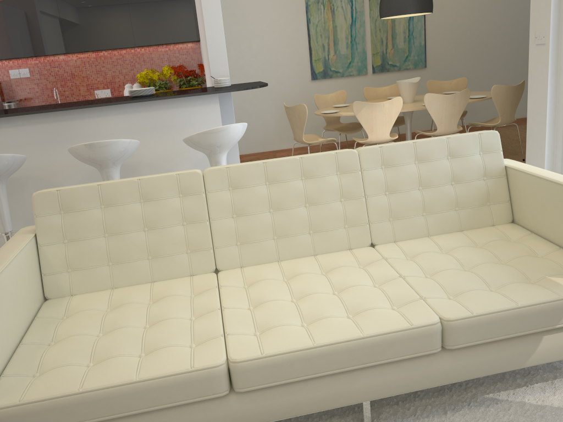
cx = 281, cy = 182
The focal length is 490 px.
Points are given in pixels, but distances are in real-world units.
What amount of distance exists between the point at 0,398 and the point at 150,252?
0.86 metres

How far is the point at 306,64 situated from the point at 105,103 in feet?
12.8

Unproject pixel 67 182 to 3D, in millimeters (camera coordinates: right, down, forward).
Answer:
(-1586, -1, 3605)

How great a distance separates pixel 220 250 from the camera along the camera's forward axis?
2336 mm

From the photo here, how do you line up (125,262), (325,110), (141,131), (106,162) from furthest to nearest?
(325,110)
(141,131)
(106,162)
(125,262)

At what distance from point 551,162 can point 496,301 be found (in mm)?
2961

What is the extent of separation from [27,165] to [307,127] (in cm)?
419

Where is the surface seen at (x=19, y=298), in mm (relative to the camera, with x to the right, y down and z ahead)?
(-1053, 466, 1957)

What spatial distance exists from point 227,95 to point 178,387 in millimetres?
3031

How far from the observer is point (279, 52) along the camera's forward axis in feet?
22.0

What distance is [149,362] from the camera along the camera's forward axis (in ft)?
5.54

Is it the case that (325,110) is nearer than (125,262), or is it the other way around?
(125,262)

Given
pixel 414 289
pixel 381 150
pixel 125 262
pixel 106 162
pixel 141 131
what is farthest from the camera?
pixel 141 131

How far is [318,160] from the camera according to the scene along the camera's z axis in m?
2.42

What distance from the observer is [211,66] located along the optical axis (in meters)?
4.20

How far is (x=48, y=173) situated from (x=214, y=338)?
2.39 metres

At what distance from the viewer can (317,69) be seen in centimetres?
684

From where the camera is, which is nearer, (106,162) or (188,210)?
(188,210)

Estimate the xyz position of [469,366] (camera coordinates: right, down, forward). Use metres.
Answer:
(0.70, 0.69, 1.83)

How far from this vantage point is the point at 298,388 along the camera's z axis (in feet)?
5.66

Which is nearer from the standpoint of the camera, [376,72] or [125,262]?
[125,262]

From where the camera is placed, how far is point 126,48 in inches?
249

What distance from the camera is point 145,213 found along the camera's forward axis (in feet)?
7.53
